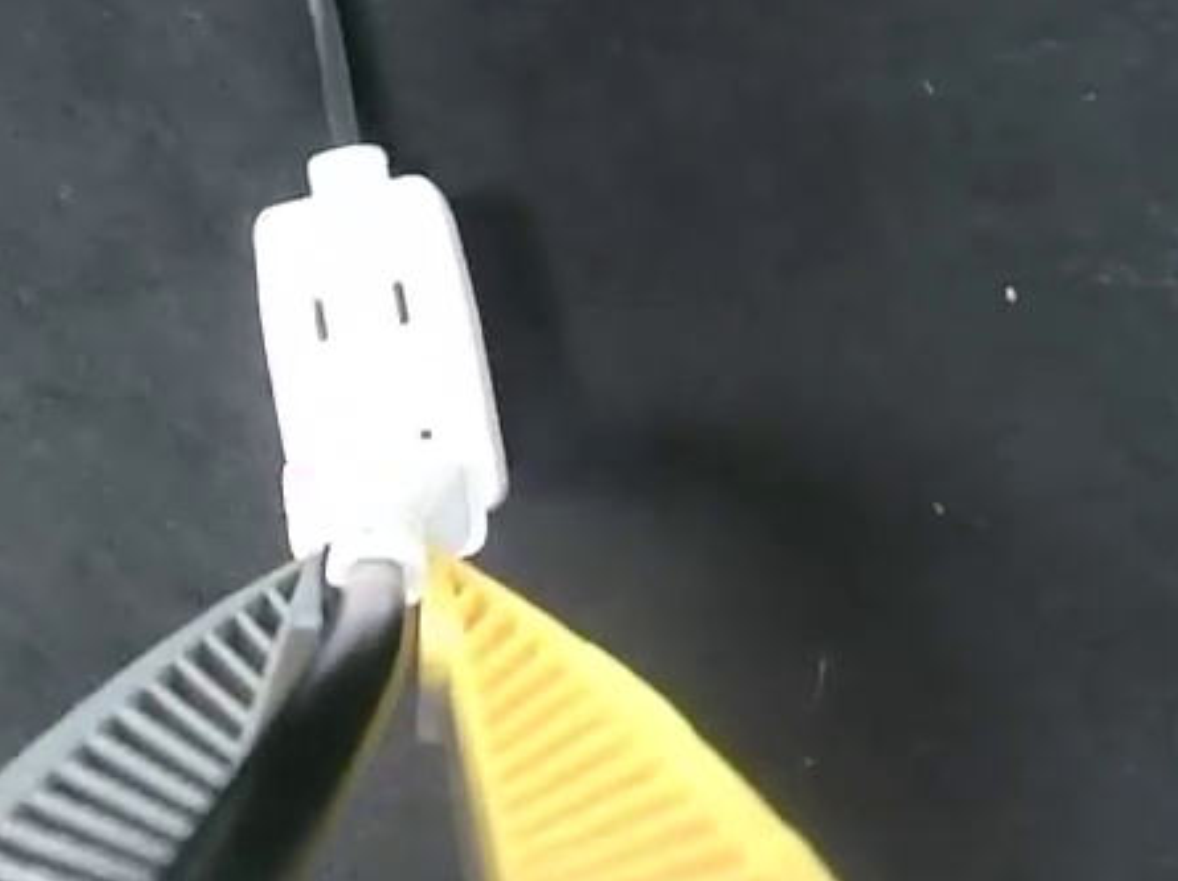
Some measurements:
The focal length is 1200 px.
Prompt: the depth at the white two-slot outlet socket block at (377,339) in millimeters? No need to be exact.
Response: 161

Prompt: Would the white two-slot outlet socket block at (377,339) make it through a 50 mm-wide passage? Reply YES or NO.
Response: YES.

